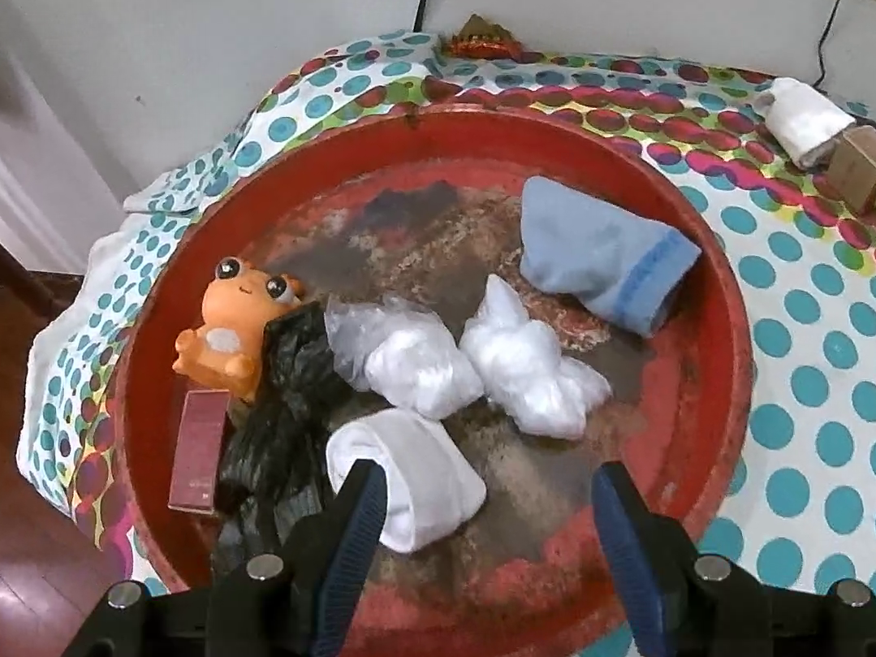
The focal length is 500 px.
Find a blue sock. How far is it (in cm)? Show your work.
Position in the image: (606, 256)
Edge pixels: (577, 299), (618, 206)
Apparent span = √((618 - 577)² + (299 - 206)²) = 102 px
Actual span ≈ 5.0 cm
Depth = focal length · actual span / apparent span = 500 · 5.0 / 102 = 24.5 cm
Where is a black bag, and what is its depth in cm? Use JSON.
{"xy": [290, 418], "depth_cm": 21.1}
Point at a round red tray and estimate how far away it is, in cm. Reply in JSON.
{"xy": [728, 296], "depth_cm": 20.6}
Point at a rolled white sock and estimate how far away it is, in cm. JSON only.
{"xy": [416, 479], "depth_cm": 17.7}
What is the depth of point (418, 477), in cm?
17.8
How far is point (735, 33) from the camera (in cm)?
33.8
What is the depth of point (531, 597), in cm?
18.5
